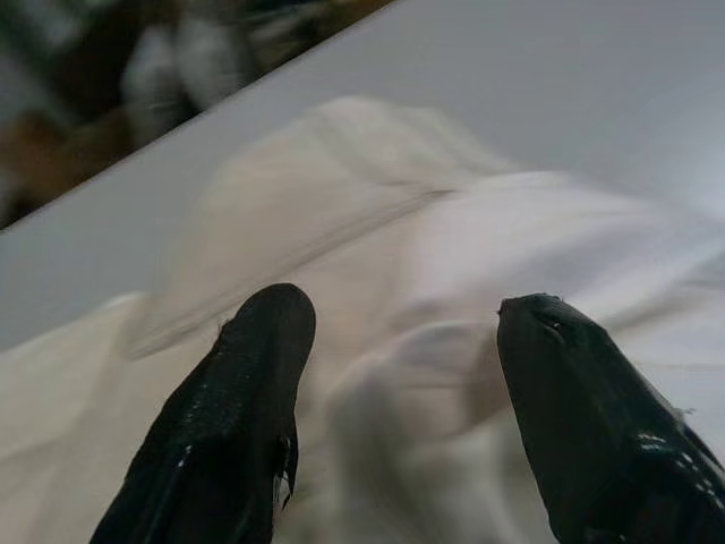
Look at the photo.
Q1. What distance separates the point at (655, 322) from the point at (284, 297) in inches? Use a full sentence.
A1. The distance from the point at (655, 322) to the point at (284, 297) is 3.4 inches.

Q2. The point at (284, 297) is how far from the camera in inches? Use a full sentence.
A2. The point at (284, 297) lies at roughly 3.7 inches from the camera.

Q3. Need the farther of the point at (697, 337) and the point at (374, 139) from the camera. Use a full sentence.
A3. Comparing how far the point at (697, 337) and the point at (374, 139) are from the camera, the farther is the point at (374, 139).

